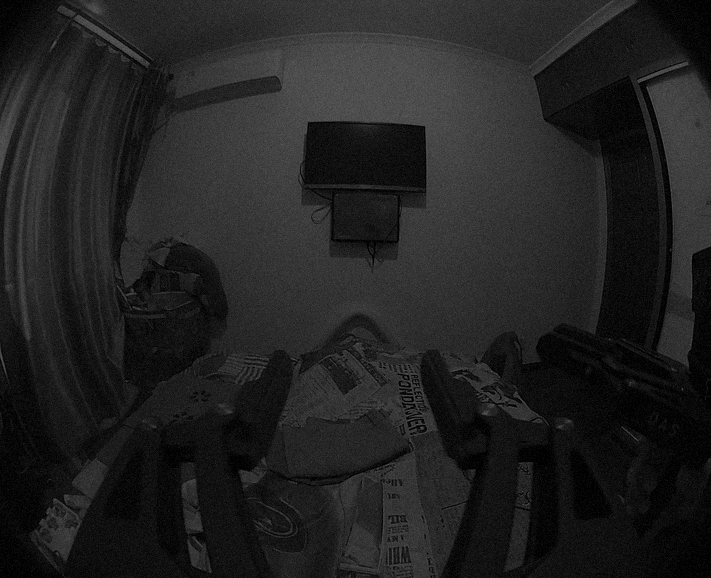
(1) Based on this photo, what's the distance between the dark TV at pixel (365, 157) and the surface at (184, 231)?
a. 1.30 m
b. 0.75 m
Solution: a. 1.30 m
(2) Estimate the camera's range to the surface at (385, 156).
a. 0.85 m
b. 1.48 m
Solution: b. 1.48 m
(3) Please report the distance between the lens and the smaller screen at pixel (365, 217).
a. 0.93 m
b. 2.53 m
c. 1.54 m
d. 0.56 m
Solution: c. 1.54 m
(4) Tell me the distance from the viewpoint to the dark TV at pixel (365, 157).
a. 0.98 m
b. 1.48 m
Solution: b. 1.48 m
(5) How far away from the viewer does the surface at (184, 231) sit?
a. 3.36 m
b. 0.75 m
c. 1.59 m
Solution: c. 1.59 m
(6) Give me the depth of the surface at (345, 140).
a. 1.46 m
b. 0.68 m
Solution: a. 1.46 m
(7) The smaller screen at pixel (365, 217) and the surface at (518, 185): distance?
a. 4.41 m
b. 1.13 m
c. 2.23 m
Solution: b. 1.13 m
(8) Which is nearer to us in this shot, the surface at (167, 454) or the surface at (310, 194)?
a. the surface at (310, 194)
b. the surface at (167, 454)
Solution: b. the surface at (167, 454)
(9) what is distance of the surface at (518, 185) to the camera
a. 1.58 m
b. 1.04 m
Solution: a. 1.58 m
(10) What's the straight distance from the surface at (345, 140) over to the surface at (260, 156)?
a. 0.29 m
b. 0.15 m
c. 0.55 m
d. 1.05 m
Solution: c. 0.55 m
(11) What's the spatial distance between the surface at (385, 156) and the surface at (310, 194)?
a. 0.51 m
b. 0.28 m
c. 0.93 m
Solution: a. 0.51 m
